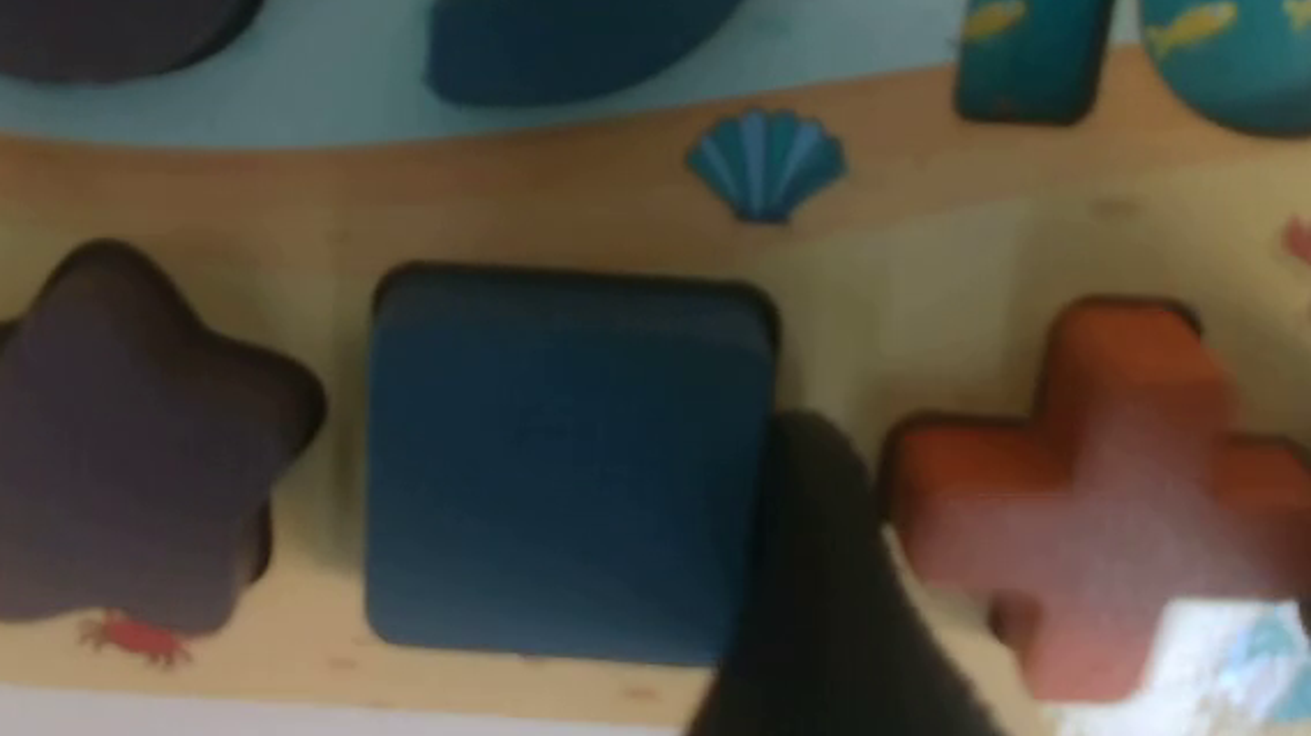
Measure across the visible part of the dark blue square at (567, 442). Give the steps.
Physical size: about 3.5 cm
Opposite edges: (553, 657), (579, 272)
Size in pixels = sqrt((579 - 553)^2 + (657 - 272)^2) = 386 px
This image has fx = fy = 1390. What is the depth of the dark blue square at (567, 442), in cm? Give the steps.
Depth = focal length * physical size / size in pixels = 1390 * 3.5 / 386 = 12.6 cm
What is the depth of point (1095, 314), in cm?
11.4
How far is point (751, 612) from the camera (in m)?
0.082
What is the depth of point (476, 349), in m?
0.113
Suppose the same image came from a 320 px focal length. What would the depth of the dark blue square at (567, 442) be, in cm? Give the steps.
Depth = focal length * physical size / size in pixels = 320 * 3.5 / 386 = 2.9 cm
